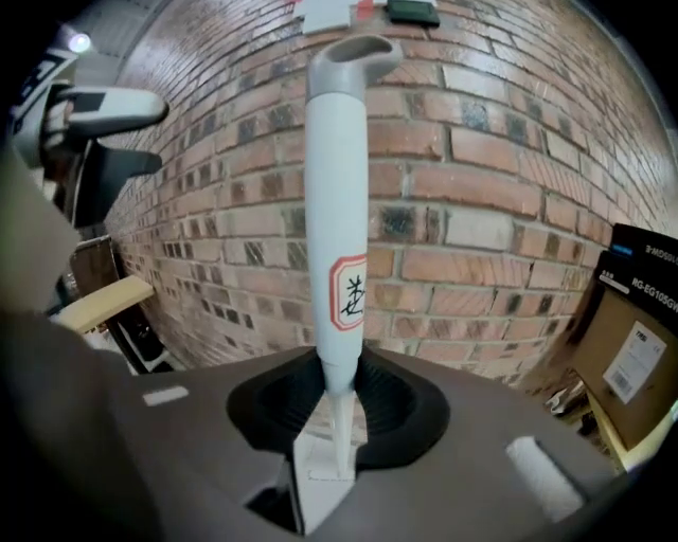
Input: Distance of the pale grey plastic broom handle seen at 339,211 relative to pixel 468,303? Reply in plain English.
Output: The real-world distance between pixel 468,303 and the pale grey plastic broom handle seen at 339,211 is approximately 11.1 inches.
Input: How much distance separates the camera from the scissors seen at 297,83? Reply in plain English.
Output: I can't see the scissors here.
